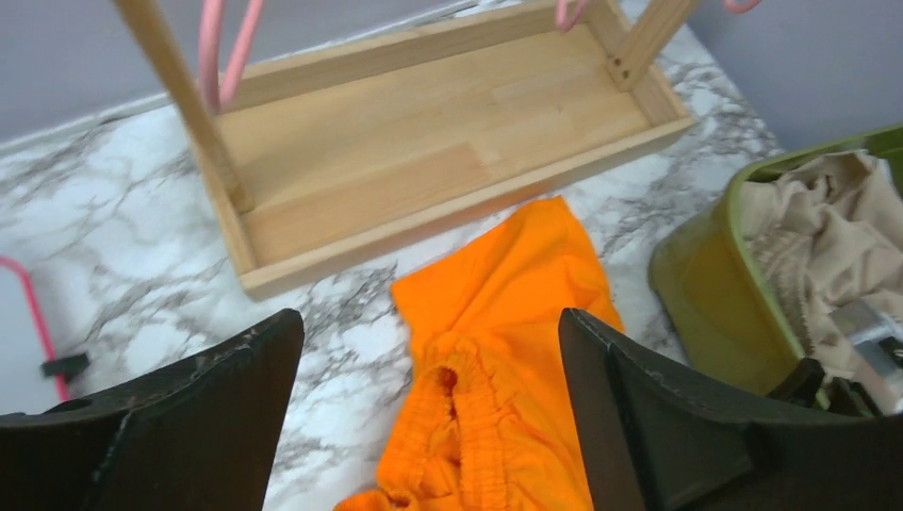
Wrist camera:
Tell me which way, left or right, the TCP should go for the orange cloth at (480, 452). right
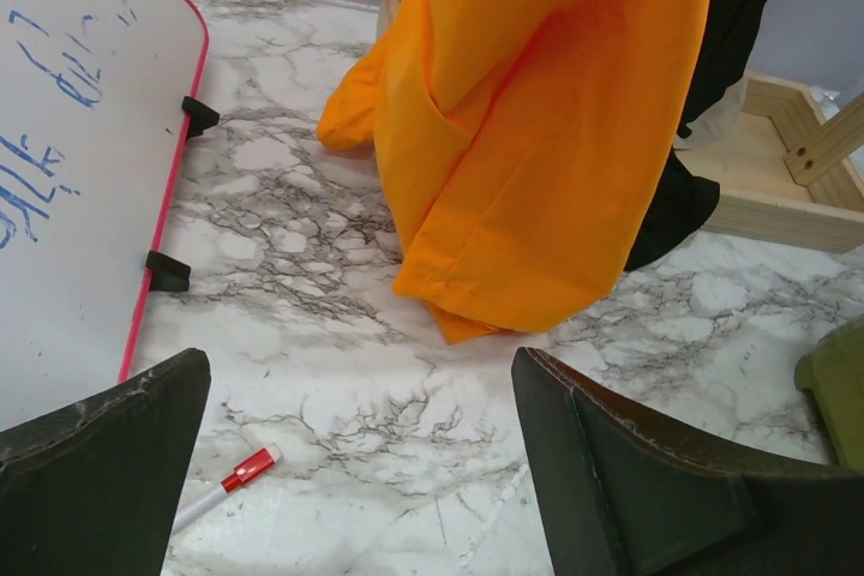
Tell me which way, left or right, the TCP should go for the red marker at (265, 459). left
